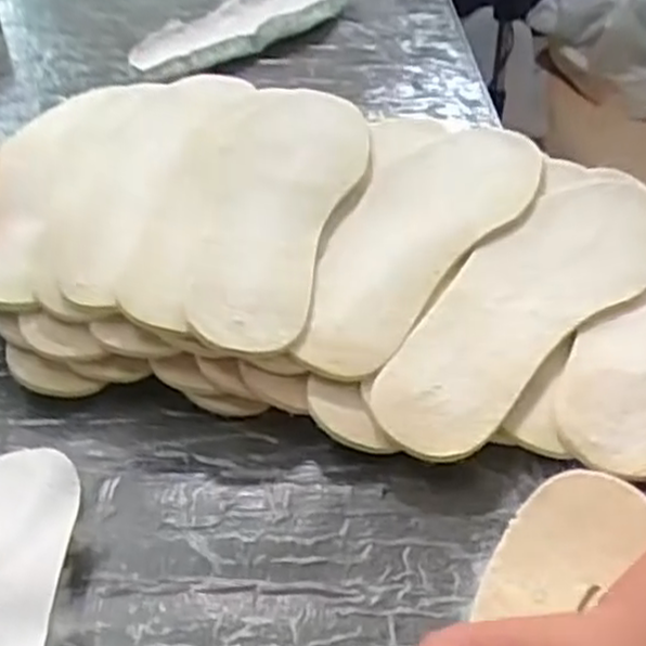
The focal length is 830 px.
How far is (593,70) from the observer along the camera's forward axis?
7.879 feet

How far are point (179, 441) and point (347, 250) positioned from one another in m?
0.150

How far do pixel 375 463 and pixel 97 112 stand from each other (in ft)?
1.125

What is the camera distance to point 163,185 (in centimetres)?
49.3

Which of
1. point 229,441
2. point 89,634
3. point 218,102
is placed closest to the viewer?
point 89,634

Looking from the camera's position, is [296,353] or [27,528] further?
[296,353]

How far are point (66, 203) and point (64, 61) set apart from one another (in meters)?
0.338

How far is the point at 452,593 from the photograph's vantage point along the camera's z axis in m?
0.365

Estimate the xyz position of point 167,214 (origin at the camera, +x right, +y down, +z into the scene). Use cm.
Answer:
(-9.0, -6.3, 47.3)

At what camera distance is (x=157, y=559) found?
1.241 ft

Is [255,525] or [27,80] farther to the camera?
[27,80]

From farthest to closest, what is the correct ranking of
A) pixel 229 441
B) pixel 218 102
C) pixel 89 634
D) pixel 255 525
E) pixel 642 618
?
pixel 218 102 > pixel 229 441 > pixel 255 525 > pixel 89 634 > pixel 642 618

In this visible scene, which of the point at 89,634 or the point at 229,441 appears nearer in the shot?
the point at 89,634

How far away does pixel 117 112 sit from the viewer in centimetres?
58.0

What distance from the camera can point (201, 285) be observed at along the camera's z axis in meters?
0.434

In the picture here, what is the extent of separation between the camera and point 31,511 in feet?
1.224

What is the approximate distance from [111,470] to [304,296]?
0.135 metres

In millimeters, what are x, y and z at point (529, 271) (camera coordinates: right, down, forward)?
(123, -31, 495)

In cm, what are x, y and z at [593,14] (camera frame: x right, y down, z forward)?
(78.1, -89.1, 240.5)

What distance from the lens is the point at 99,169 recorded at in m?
0.520

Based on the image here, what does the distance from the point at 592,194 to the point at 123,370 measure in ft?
1.079

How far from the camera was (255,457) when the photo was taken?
1.398 ft

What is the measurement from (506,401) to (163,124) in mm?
292
